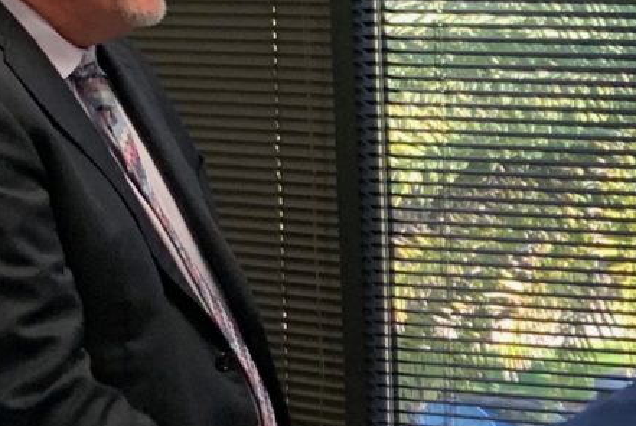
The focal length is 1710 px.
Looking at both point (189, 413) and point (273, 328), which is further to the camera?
point (273, 328)

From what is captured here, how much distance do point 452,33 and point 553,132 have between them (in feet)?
0.97

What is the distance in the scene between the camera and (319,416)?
11.9 ft

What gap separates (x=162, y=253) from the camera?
85.8 inches

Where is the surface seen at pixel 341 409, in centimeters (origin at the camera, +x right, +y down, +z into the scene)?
(5, 41, 358)

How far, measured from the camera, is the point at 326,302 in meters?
3.57

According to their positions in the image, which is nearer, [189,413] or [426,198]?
[189,413]

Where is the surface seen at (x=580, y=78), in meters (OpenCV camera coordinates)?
(0.51, -0.26, 3.29)

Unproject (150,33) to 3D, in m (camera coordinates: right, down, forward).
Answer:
(-0.35, -0.38, 3.68)

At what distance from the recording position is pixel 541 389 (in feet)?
11.1

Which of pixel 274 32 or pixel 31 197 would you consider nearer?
pixel 31 197

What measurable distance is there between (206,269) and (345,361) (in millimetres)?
1245

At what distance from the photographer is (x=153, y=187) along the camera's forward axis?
234 cm

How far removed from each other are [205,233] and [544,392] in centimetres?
122

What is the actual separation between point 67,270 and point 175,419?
0.25 meters

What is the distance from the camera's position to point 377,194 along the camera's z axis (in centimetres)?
351

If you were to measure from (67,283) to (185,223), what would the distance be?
34 cm

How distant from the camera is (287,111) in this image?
11.7ft

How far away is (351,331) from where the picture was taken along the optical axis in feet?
11.6

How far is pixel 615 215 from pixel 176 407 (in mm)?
1349

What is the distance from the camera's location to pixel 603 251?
10.8ft
